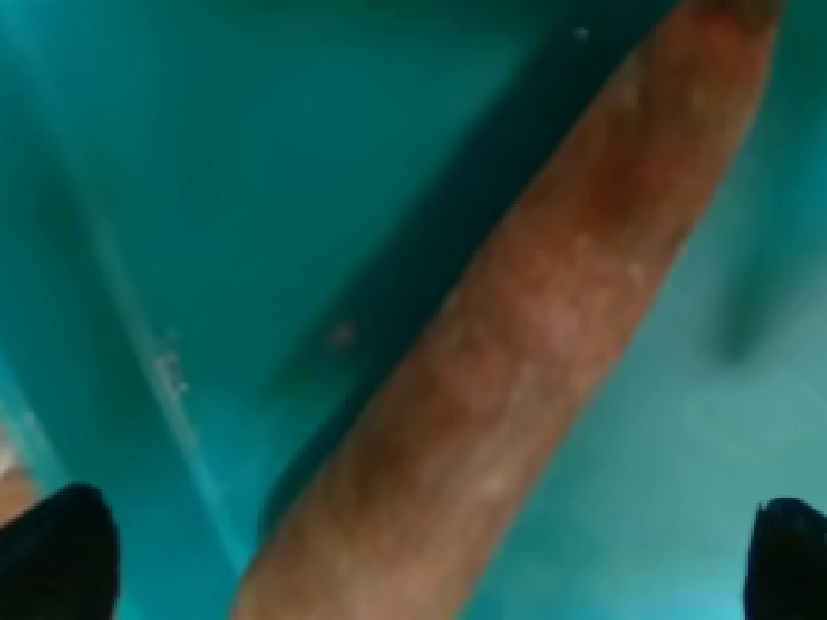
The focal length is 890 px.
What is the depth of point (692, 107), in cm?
8.0
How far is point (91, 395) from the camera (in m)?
0.12
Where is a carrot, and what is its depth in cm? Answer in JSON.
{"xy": [363, 575], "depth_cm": 10.2}
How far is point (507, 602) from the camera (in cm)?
13.9
